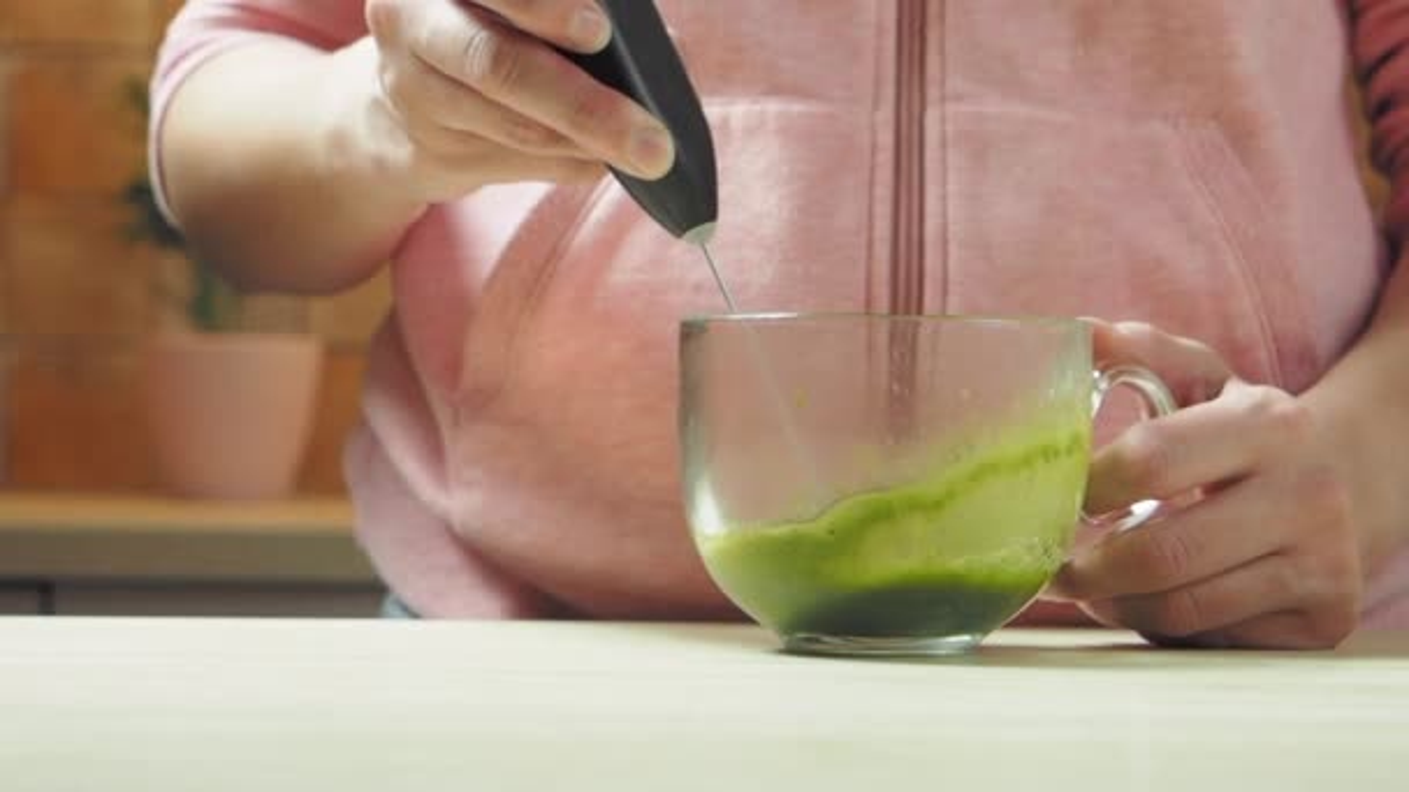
How broad is the pink flower pot? Give it in cm. Return JSON. Answer: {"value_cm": 11.5}
Width across the glass mug handle at (1148, 411), please. Give it in cm. Return JSON. Answer: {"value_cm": 2.5}
Which is closer: the pink flower pot, the clear glass mug? Return JSON. Answer: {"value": "clear glass mug"}
What's the physical length of the clear glass mug? Give it in cm. Return JSON. Answer: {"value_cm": 12.9}
Need depth of the glass mug handle at (1148, 411) from the camera. Give it in cm. Return JSON. Answer: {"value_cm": 93.9}
